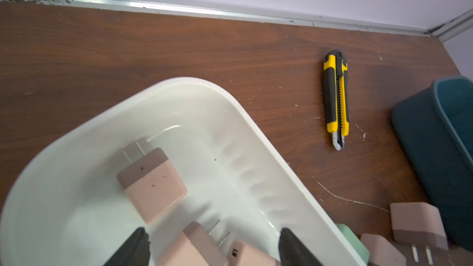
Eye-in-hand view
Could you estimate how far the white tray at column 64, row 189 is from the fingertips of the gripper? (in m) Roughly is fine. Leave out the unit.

0.11

